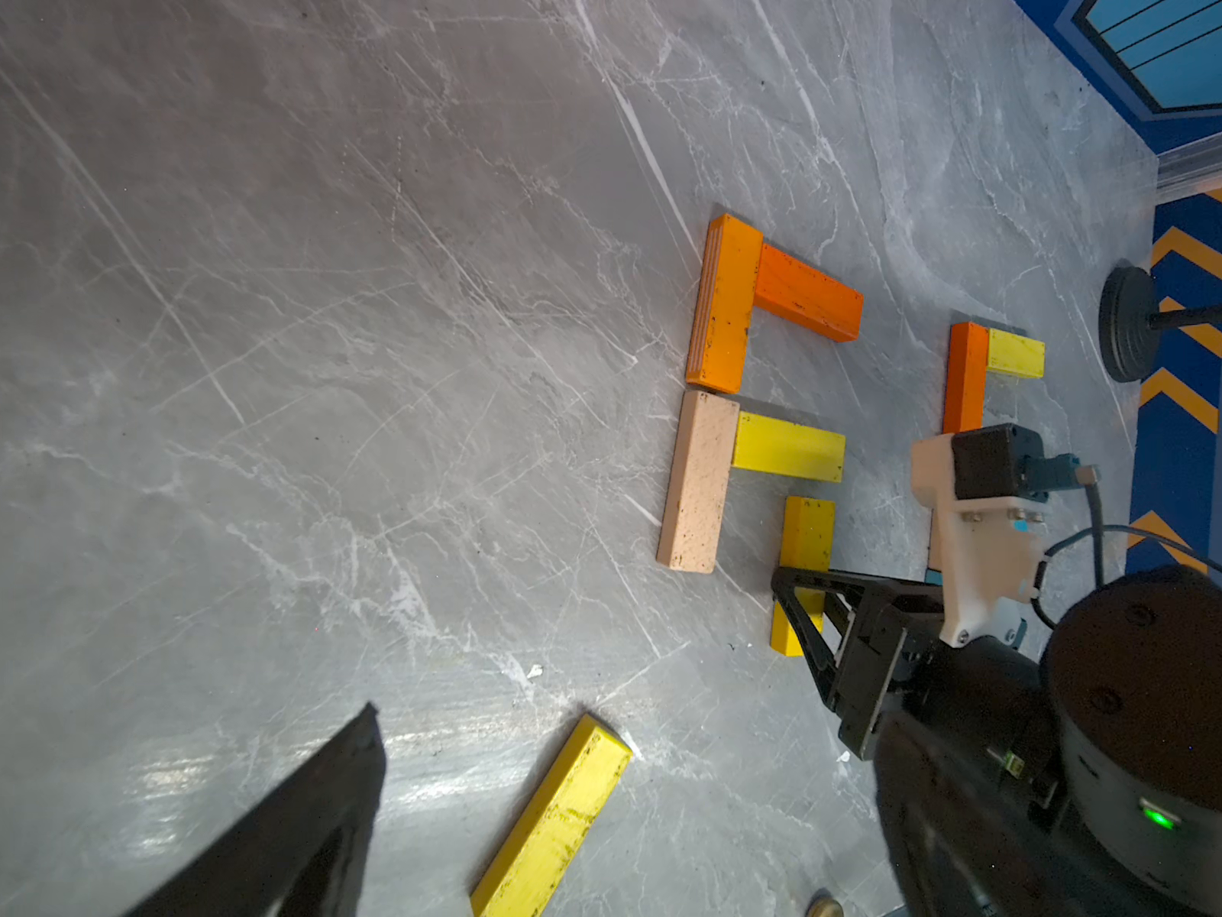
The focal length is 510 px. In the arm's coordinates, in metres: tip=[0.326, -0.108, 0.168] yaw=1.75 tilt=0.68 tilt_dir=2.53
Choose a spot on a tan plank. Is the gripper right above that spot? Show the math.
Tan plank: pixel (698, 481)
Going straight down, the gripper lands at: (463, 571)
Error right in the image ≈ 0.117 m
Error up in the image ≈ 0.034 m
Image right, in the arm's axes = (cos(yaw), sin(yaw)) = (cos(1.75), sin(1.75)) = (-0.178, 0.984)
Image up, in the arm's axes = (-sin(yaw), cos(yaw)) = (-0.984, -0.178)
Move = error right * image right + error up * image up = 0.117 * (-0.178, 0.984) + 0.034 * (-0.984, -0.178) = (-0.054, 0.109) m
New position = tip + move = (0.326, -0.108) + (-0.054, 0.109) = (0.272, 0.001) m
Distance to move = sqrt((-0.054)^2 + 0.109^2) = 0.122 m
Lined up (within 0.02 m)? 0.122 >= 0.02, so no
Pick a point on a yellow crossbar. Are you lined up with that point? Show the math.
Yellow crossbar: pixel (787, 447)
Going straight down, the gripper lands at: (463, 571)
Error right in the image ≈ 0.181 m
Error up in the image ≈ 0.051 m
Image right, in the arm's axes = (cos(yaw), sin(yaw)) = (cos(1.75), sin(1.75)) = (-0.178, 0.984)
Image up, in the arm's axes = (-sin(yaw), cos(yaw)) = (-0.984, -0.178)
Move = error right * image right + error up * image up = 0.181 * (-0.178, 0.984) + 0.051 * (-0.984, -0.178) = (-0.082, 0.169) m
New position = tip + move = (0.326, -0.108) + (-0.082, 0.169) = (0.244, 0.061) m
Distance to move = sqrt((-0.082)^2 + 0.169^2) = 0.188 m
Lined up (within 0.02 m)? 0.188 >= 0.02, so no
